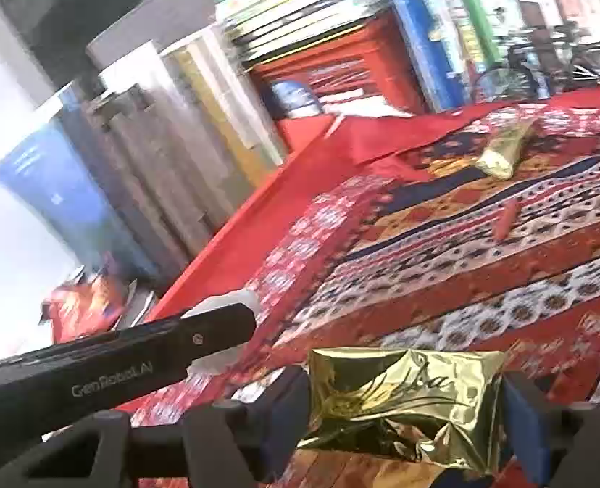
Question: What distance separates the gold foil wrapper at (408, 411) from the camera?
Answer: 12.5 centimeters

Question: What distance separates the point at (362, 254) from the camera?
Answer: 46.0 centimeters

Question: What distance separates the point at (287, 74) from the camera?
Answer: 65.4 centimeters

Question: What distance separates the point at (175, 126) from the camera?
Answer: 61.5 centimeters

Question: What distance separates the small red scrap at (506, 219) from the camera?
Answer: 39.1 centimeters

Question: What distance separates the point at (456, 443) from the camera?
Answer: 11.9 centimeters

